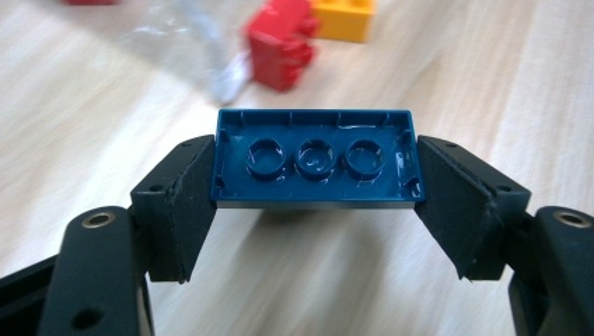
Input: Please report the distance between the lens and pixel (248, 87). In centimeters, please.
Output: 15.3
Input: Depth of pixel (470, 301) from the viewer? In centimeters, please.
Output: 11.2
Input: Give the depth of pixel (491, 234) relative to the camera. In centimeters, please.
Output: 7.3
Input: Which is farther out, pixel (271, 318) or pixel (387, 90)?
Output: pixel (387, 90)
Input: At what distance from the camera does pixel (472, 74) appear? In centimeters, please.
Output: 15.9
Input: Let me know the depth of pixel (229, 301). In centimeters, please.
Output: 11.1
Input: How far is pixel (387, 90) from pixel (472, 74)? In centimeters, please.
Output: 4.8
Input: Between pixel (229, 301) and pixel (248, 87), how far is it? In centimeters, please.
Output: 9.9
